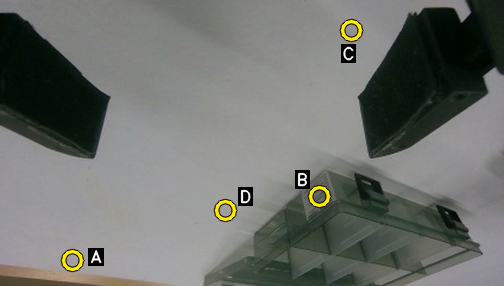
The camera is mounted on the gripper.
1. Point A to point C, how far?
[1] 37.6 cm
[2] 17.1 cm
[1] 37.6 cm
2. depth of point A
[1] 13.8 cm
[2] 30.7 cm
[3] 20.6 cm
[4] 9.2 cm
[2] 30.7 cm
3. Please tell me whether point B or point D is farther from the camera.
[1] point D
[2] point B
[1] point D
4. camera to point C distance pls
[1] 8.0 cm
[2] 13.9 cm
[2] 13.9 cm
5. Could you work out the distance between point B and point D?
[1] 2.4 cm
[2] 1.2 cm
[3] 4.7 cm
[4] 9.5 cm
[4] 9.5 cm
